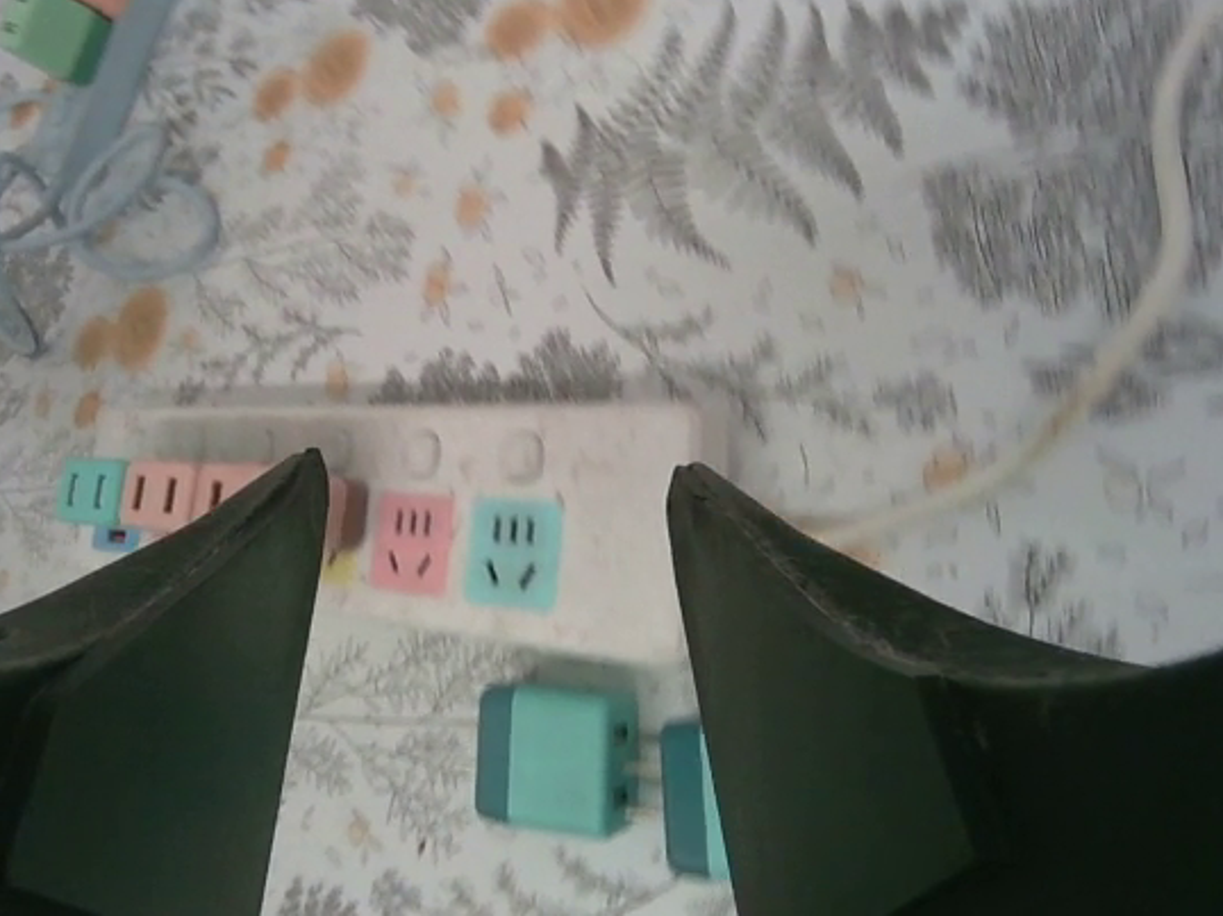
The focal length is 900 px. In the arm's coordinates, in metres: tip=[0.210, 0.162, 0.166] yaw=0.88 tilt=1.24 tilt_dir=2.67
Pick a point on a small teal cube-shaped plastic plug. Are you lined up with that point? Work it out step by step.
Small teal cube-shaped plastic plug: pixel (555, 746)
Where the gripper would land, going straight down: (775, 558)
Error right in the image ≈ -0.063 m
Error up in the image ≈ -0.055 m
Image right, in the arm's axes = (cos(yaw), sin(yaw)) = (cos(0.88), sin(0.88)) = (0.637, 0.771)
Image up, in the arm's axes = (-sin(yaw), cos(yaw)) = (-0.771, 0.637)
Move = error right * image right + error up * image up = -0.063 * (0.637, 0.771) + (-0.055) * (-0.771, 0.637) = (0.002, -0.084) m
Goal = tip + move = (0.210, 0.162) + (0.002, -0.084) = (0.212, 0.078) m
Distance to move = sqrt(0.002^2 + (-0.084)^2) = 0.084 m
Lined up (within 0.02 m)? 0.084 >= 0.02, so no
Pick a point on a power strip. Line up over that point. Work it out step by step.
Power strip: pixel (510, 523)
Where the gripper would land, going straight down: (775, 558)
Error right in the image ≈ -0.076 m
Error up in the image ≈ 0.012 m
Image right, in the arm's axes = (cos(yaw), sin(yaw)) = (cos(0.88), sin(0.88)) = (0.637, 0.771)
Image up, in the arm's axes = (-sin(yaw), cos(yaw)) = (-0.771, 0.637)
Move = error right * image right + error up * image up = -0.076 * (0.637, 0.771) + 0.012 * (-0.771, 0.637) = (-0.058, -0.051) m
Goal = tip + move = (0.210, 0.162) + (-0.058, -0.051) = (0.152, 0.111) m
Distance to move = sqrt((-0.058)^2 + (-0.051)^2) = 0.077 m
Already lined up (within 0.02 m)? 0.077 >= 0.02, so no
